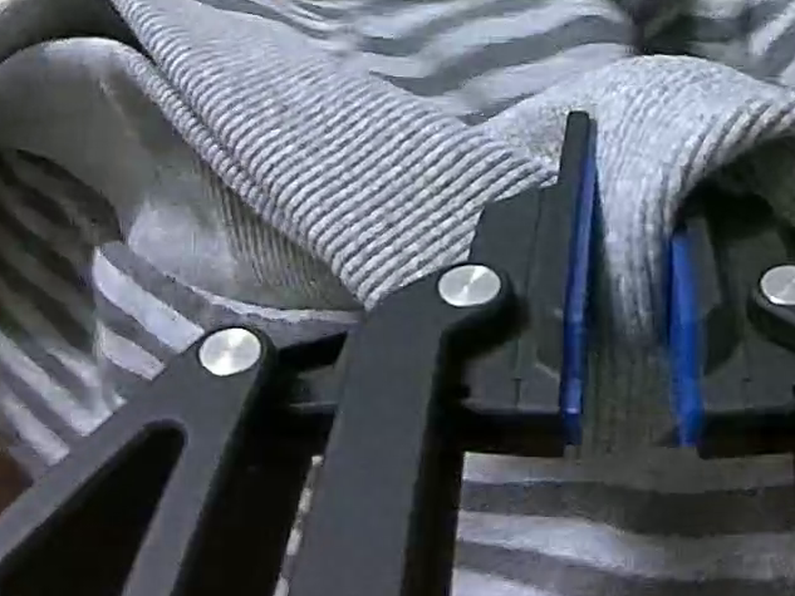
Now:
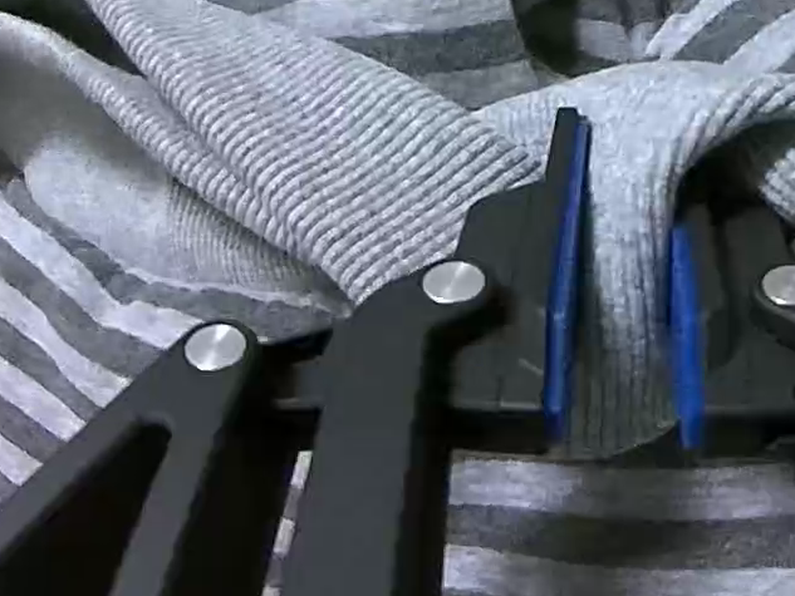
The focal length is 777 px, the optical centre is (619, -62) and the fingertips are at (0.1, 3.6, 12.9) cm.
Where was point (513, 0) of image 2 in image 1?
[638, 32]
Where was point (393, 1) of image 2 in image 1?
[534, 38]
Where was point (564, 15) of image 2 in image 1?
[680, 40]
